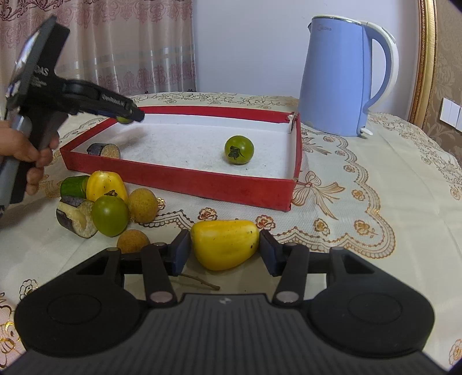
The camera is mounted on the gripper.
The physical width of the round green fruit at (239, 148) comes out to 3.5cm.
Of the round green fruit at (239, 148) and the box at (175, 150), the more remote from the camera is the box.
Measured in 3D, the distance from the blue kettle at (335, 100) to the round green fruit at (239, 148) is 23.8cm.
